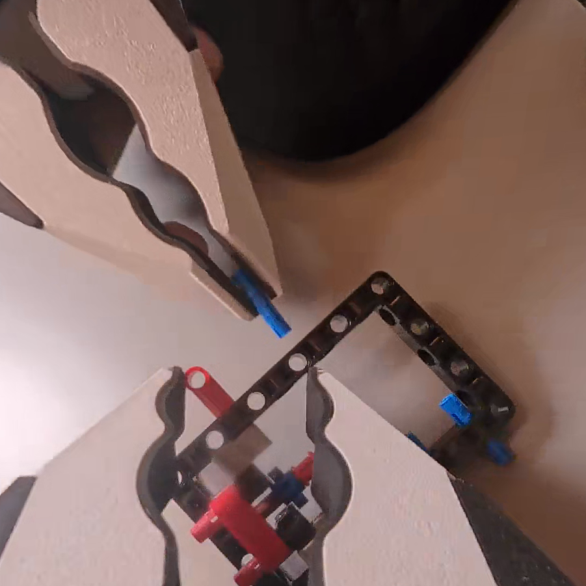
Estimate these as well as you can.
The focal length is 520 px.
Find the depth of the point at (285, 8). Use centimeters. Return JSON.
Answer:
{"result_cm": 24.3}
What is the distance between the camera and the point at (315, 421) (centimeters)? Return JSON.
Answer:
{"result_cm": 12.0}
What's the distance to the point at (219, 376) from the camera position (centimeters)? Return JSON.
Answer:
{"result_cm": 19.1}
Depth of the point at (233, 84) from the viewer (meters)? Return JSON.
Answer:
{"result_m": 0.238}
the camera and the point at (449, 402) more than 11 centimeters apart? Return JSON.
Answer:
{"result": true}
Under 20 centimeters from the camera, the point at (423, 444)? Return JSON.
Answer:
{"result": true}
